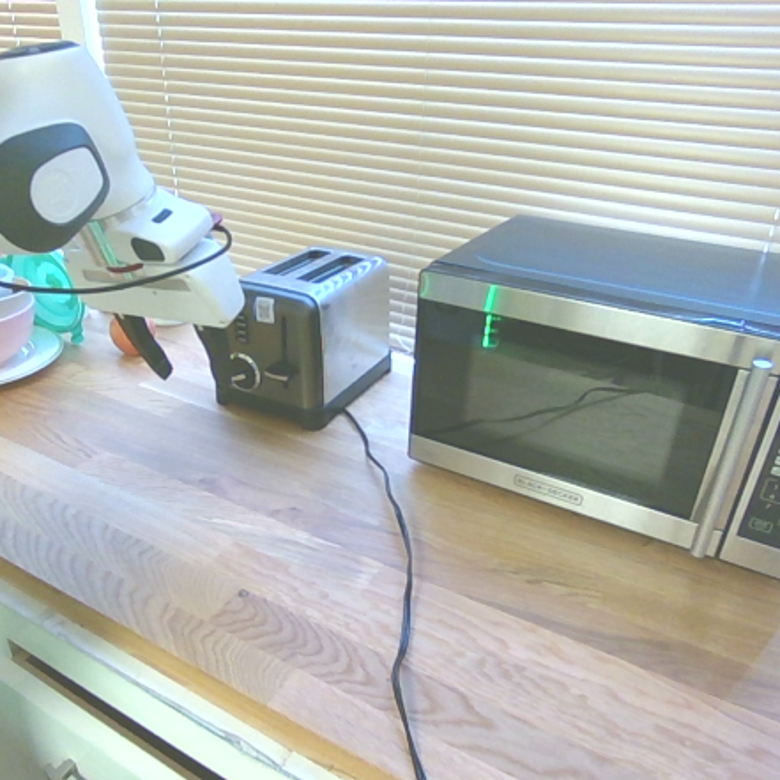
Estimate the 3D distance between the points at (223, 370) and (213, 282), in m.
0.13
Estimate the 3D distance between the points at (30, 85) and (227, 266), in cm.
20.3
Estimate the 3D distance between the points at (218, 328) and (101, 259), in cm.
12.6
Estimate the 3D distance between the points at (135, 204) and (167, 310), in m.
0.11
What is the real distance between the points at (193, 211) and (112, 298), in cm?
14.6
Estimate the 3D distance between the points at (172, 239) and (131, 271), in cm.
7.3
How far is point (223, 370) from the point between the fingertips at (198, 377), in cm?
5.7
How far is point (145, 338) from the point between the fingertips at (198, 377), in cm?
7.0
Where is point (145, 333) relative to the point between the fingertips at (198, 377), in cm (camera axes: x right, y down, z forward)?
-5.2, -4.6, -2.4
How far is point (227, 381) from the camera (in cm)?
73.6
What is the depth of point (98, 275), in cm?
69.1
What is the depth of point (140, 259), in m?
0.61
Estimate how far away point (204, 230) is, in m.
0.61
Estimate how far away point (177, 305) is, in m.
0.66
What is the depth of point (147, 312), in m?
0.69
